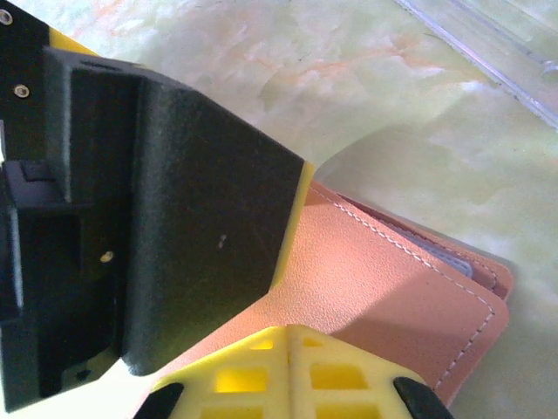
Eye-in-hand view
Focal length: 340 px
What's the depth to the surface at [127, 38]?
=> approximately 234 mm
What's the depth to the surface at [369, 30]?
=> approximately 142 mm
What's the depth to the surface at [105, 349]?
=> approximately 67 mm
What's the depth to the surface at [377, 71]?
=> approximately 134 mm
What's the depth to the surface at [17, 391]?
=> approximately 57 mm
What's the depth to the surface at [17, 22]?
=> approximately 119 mm
